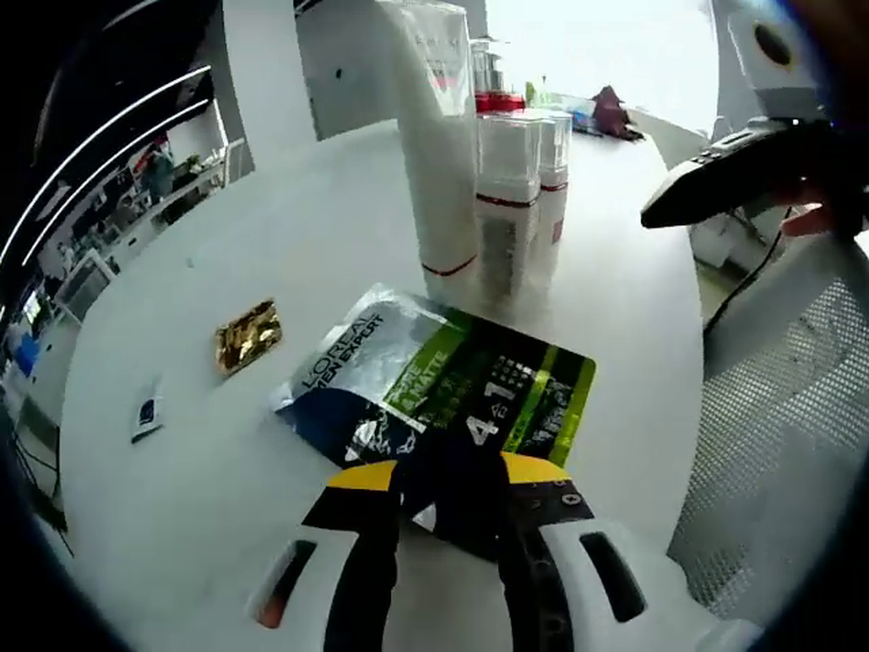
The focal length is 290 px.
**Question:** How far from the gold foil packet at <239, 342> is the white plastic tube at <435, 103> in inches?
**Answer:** Roughly 8.3 inches.

